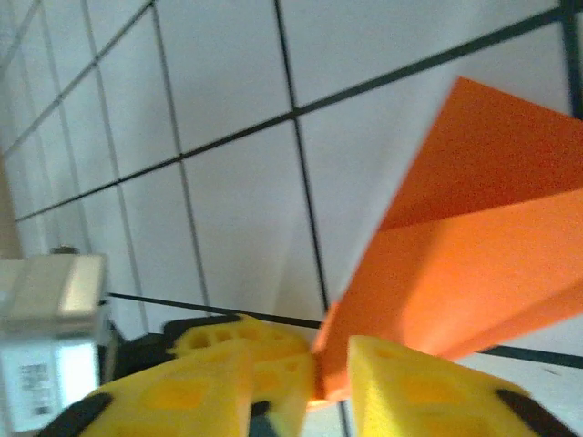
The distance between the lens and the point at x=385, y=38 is 130 millimetres.
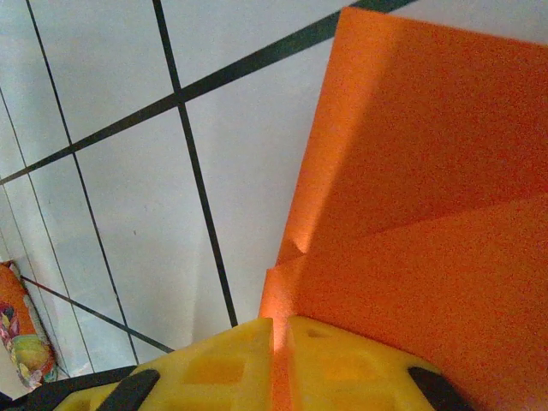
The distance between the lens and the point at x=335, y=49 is 62 millimetres.
